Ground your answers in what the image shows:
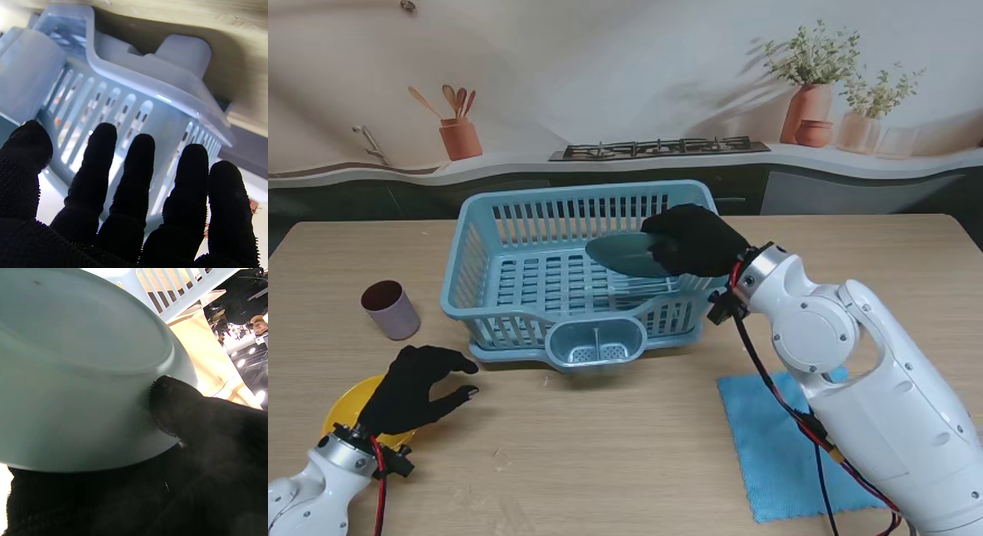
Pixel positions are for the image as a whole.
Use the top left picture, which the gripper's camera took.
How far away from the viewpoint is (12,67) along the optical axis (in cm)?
21.9

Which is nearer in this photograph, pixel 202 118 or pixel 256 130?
pixel 202 118

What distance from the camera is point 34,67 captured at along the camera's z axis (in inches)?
8.90

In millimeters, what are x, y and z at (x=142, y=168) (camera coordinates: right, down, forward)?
(5, 23, 134)

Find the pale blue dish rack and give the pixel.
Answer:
(119, 93)

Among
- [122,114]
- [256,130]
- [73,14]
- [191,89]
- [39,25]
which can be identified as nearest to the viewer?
[191,89]

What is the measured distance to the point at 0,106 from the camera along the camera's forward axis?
20.6 centimetres

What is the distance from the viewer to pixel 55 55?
0.782 feet

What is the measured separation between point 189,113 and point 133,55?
0.087 meters

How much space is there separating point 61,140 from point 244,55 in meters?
0.202

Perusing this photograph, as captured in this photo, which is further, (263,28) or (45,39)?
(45,39)

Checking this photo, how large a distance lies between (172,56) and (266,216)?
18.70 inches

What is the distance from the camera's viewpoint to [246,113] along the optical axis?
37.2 centimetres

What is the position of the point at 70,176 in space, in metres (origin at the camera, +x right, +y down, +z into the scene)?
(-0.068, 0.045, 0.210)

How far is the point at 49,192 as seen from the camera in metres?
0.826

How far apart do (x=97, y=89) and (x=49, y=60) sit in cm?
7.2

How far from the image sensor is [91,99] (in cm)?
22.7

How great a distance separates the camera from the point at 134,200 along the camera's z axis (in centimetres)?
12.5
